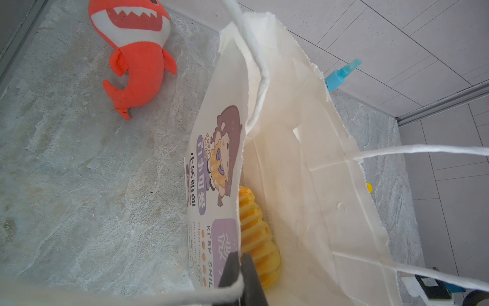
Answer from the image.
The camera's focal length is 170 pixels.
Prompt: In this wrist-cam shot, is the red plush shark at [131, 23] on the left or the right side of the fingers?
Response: That's left.

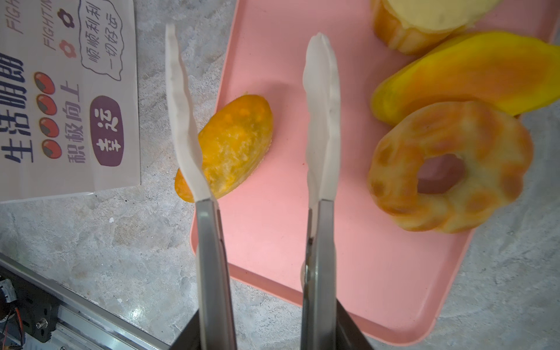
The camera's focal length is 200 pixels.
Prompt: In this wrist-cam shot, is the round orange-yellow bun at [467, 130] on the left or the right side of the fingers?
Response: That's right.

